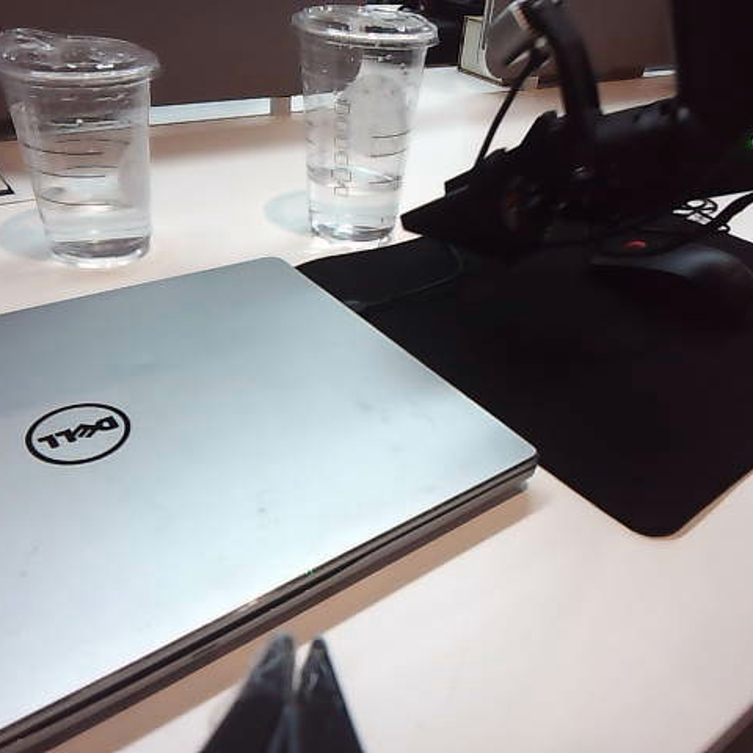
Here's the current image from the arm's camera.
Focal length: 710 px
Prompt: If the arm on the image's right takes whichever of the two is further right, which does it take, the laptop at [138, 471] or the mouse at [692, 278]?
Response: the mouse

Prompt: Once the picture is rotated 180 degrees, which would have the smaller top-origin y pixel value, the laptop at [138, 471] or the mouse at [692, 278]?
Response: the laptop

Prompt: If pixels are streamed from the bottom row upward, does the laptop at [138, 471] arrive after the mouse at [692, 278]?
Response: no

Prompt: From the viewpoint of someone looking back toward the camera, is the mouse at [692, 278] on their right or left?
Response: left

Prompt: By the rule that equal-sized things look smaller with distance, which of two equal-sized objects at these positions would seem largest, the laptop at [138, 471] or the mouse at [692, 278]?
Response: the laptop

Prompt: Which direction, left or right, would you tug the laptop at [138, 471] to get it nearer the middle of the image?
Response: right

